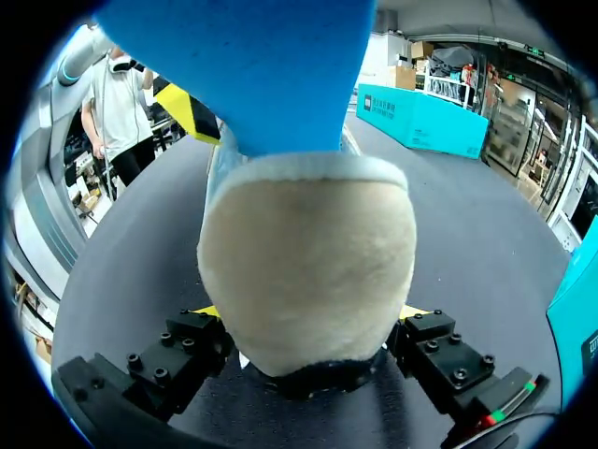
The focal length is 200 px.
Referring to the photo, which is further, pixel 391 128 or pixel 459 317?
pixel 391 128

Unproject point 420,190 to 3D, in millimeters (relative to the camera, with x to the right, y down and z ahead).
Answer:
(159, -58, 251)

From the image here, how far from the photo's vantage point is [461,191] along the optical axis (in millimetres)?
260

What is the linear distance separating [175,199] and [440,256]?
13.55 inches

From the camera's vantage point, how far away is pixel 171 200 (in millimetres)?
235

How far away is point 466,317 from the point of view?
0.113m

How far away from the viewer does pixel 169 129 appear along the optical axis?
248.0 cm

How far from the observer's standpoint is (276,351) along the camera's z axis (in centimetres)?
5.9

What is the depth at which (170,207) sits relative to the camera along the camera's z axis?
223 millimetres

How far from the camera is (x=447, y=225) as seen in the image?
195mm

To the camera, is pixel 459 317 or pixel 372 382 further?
pixel 459 317

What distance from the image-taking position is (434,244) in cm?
17.4

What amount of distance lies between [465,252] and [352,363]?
7.27 inches

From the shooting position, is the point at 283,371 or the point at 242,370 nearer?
the point at 283,371

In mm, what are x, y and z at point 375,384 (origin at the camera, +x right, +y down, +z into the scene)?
(39, 95, 89)

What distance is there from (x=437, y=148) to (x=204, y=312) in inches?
21.40

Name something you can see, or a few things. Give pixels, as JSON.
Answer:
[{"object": "shoe", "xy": [307, 271]}]

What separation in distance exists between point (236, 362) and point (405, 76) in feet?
10.102
